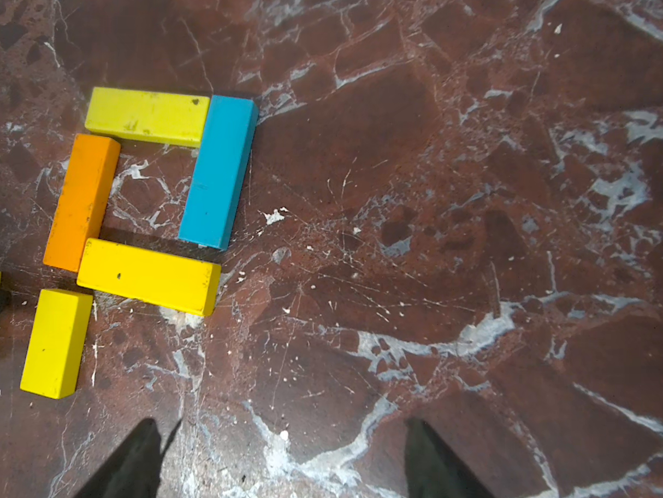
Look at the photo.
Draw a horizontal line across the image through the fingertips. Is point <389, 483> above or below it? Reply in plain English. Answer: In the image, point <389, 483> is below the fingertips.
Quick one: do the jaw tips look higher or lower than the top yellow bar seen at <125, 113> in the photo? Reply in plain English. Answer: The jaw tips are lower in the photo.
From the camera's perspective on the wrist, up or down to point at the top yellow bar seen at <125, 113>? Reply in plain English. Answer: In image space, the end effector points at the top yellow bar seen at <125, 113> after moving up.
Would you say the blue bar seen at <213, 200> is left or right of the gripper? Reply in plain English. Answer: Aligning the TCP with the blue bar seen at <213, 200> requires a shift to the left.
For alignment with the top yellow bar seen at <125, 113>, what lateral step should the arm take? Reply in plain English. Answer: The sideways correction needed to align the end effector with the top yellow bar seen at <125, 113> is 107 mm left.
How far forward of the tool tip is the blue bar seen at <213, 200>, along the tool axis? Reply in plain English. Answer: Depth-wise, along the approach, the blue bar seen at <213, 200> lies in front of the fingers by 149 mm.
